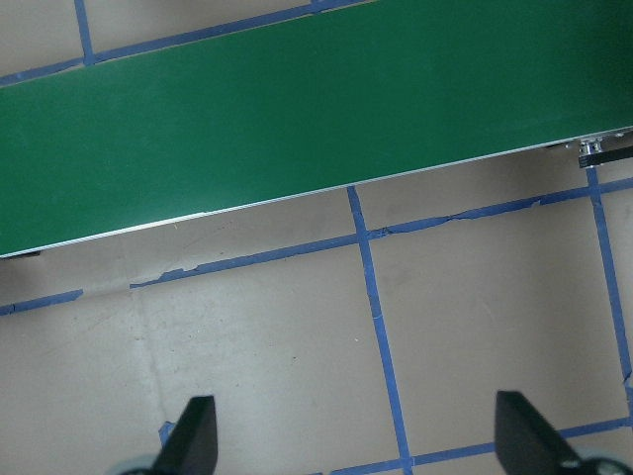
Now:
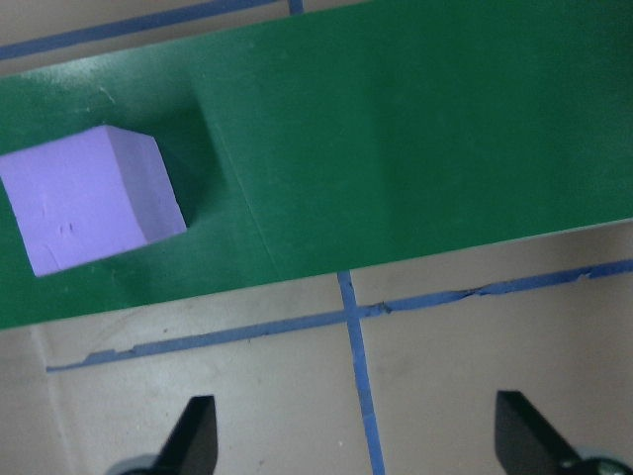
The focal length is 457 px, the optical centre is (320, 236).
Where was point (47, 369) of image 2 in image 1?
[131, 286]
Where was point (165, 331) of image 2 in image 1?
[221, 252]
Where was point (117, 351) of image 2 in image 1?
[184, 270]
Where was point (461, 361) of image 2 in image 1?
[447, 272]
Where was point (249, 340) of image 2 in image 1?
[285, 259]
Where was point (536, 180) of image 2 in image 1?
[486, 114]
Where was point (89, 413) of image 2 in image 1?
[161, 320]
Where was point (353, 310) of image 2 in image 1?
[363, 233]
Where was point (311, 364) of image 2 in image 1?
[332, 277]
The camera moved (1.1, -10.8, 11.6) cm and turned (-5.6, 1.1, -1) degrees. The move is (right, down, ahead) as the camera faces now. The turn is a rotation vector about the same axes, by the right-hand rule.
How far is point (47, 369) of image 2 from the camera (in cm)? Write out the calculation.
In image 1: (131, 286)
Lens distortion: small
Without the rotation = (131, 286) rotated by (5.6, -1.1, 1) degrees = (121, 238)
Disparity in y = 238 − 369 = -131 px
Pixels from centre = 238 − 236 = 2 px
Depth = (focal length × move down − pixels from centre × move ahead) / disparity = (457 × (-10.8) − 2 × 11.6) / (-131) = (-4935.6 − 23.2) / (-131) = -4958.8 / (-131) = 37.9 cm
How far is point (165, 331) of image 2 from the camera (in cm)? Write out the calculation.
In image 1: (221, 252)
Lens distortion: small
Without the rotation = (221, 252) rotated by (5.6, -1.1, 1) degrees = (212, 205)
Disparity in y = 205 − 331 = -126 px
Pixels from centre = 205 − 236 = -31 px
Depth = (focal length × move down − pixels from centre × move ahead) / disparity = (457 × (-10.8) − (-31) × 11.6) / (-126) = (-4935.6 − (-359.6)) / (-126) = -4576 / (-126) = 36.3 cm
